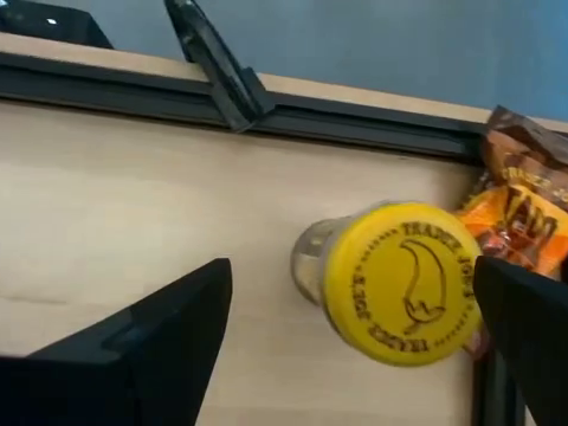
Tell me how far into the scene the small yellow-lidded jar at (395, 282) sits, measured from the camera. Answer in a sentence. The distance between the lens and the small yellow-lidded jar at (395, 282) is 0.110 m.
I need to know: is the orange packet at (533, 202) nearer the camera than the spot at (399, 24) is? Yes.
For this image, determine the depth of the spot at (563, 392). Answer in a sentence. Seen from the camera, the spot at (563, 392) lies at a depth of 0.070 m.
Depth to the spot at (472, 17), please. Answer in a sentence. The distance from the camera to the spot at (472, 17) is 1.038 m.
